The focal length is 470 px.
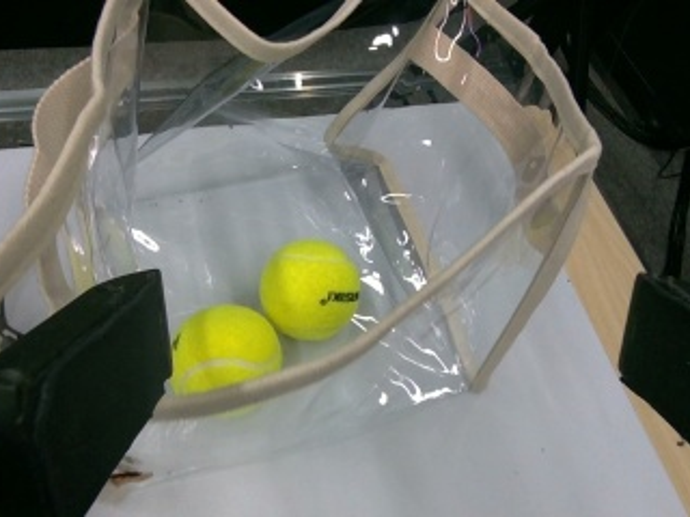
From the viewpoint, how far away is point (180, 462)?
11.42 inches

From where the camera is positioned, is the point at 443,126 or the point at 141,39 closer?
the point at 141,39

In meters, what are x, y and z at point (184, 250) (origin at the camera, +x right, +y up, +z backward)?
(-0.120, 0.006, -0.355)

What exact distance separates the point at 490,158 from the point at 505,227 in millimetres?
302

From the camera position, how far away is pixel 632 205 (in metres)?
1.298

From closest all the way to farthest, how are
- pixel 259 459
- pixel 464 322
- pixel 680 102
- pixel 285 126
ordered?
pixel 259 459 < pixel 464 322 < pixel 285 126 < pixel 680 102

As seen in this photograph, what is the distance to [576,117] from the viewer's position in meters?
0.197

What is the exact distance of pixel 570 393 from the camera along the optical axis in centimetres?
34.7

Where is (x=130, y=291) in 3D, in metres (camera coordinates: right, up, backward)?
(-0.035, -0.006, -0.078)

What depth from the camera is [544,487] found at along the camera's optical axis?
31.4 centimetres

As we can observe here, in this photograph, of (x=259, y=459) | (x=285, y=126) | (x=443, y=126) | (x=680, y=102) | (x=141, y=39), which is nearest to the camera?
(x=141, y=39)

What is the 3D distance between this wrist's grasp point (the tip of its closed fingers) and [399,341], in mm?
242

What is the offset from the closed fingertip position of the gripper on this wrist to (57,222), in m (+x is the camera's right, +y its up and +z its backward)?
(-0.093, 0.017, -0.022)

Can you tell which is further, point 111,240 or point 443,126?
point 443,126

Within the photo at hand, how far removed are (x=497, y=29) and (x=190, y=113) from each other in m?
0.199

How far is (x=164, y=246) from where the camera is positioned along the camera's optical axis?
13.92 inches

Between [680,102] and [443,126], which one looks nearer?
[443,126]

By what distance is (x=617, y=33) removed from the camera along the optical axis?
1319 mm

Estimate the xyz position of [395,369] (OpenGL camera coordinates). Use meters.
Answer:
(0.037, -0.080, -0.336)

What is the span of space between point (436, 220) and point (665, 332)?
12.61 inches

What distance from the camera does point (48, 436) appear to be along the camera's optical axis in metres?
0.056

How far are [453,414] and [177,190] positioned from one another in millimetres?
269

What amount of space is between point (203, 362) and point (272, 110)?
0.248 m

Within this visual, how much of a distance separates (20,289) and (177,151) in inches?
5.93

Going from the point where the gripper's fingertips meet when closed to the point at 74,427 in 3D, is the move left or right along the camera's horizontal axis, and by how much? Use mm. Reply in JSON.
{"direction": "left", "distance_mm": 46}

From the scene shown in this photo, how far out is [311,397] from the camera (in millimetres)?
318

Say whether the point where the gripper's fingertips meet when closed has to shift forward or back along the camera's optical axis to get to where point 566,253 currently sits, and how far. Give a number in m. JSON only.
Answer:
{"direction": "forward", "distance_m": 0.105}
